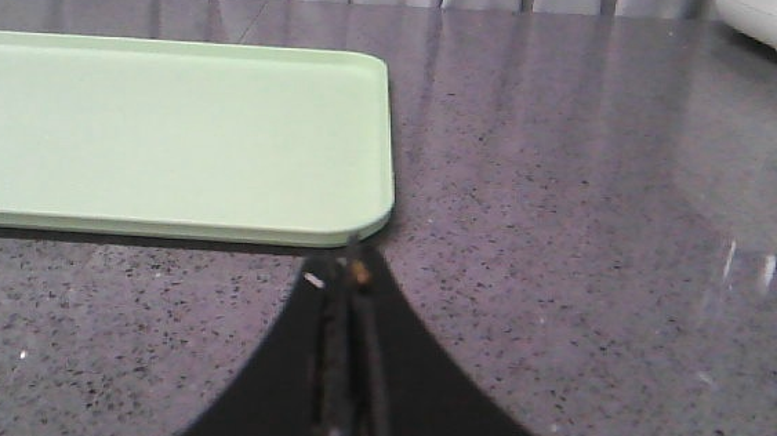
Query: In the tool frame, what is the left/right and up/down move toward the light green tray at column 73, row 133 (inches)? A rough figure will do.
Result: 6 in to the left / 3 in down
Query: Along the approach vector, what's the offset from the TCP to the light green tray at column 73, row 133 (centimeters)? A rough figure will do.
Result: roughly 27 cm
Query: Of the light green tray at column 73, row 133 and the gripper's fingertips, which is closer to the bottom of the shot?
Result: the gripper's fingertips
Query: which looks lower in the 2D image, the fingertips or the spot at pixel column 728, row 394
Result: the spot at pixel column 728, row 394
